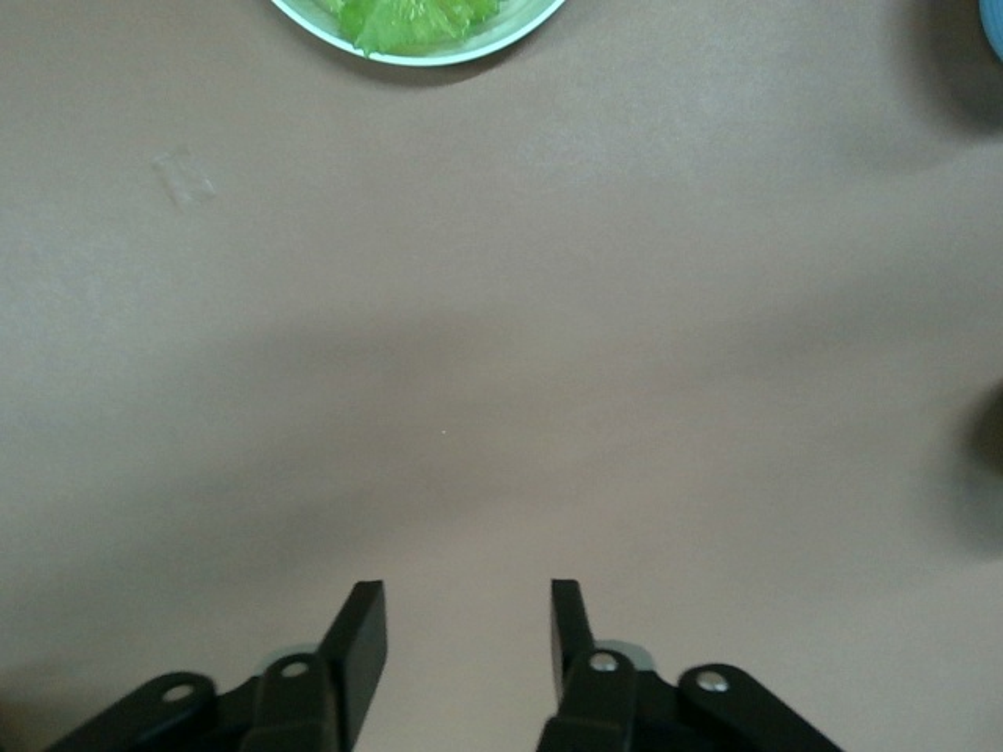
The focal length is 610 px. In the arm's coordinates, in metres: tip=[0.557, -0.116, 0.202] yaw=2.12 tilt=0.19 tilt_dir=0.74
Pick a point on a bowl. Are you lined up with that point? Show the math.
Bowl: at (492, 39)
Going straight down, the gripper lands at: (475, 389)
Error right in the image ≈ 0.014 m
Error up in the image ≈ 0.186 m
Image right, in the arm's axes = (cos(yaw), sin(yaw)) = (cos(2.12), sin(2.12)) = (-0.522, 0.853)
Image up, in the arm's axes = (-sin(yaw), cos(yaw)) = (-0.853, -0.522)
Move = error right * image right + error up * image up = 0.014 * (-0.522, 0.853) + 0.186 * (-0.853, -0.522) = (-0.166, -0.085) m
Target = tip + move = (0.557, -0.116) + (-0.166, -0.085) = (0.391, -0.201) m
Distance to move = sqrt((-0.166)^2 + (-0.085)^2) = 0.186 m
Lined up (within 0.02 m)? 0.186 >= 0.02, so no
